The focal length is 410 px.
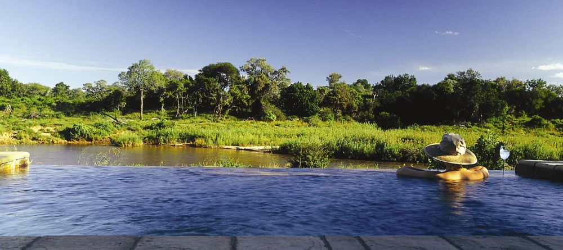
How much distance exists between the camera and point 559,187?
634 cm

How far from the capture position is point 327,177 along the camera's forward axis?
22.8ft

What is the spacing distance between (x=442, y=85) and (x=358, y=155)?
23.0 meters

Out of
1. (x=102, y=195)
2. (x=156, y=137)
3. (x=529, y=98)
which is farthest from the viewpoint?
(x=529, y=98)

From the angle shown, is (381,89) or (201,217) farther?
(381,89)

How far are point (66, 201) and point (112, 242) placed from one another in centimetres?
255

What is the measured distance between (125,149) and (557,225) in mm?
20872

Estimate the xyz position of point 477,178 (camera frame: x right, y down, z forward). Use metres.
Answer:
(3.32, 0.90, 6.89)

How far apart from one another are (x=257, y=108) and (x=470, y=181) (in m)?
38.7

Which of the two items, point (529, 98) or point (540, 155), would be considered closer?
point (540, 155)

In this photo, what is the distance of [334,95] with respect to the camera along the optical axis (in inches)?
1766

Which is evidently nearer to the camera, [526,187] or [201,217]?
[201,217]

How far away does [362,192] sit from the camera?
557 cm

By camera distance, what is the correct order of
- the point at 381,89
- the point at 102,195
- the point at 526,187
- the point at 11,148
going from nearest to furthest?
the point at 102,195 < the point at 526,187 < the point at 11,148 < the point at 381,89

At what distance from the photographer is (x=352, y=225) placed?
3779 millimetres

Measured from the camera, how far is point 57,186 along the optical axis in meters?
5.70

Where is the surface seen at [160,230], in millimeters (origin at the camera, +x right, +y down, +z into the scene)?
(-1051, 912, 3531)

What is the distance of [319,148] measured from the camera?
50.8 feet

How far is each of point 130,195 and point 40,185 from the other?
1.54m

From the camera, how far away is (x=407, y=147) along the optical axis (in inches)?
704

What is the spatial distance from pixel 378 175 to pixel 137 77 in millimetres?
38525

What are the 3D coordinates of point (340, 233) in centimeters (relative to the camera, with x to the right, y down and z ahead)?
(51, 93, 348)

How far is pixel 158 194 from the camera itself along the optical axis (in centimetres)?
523
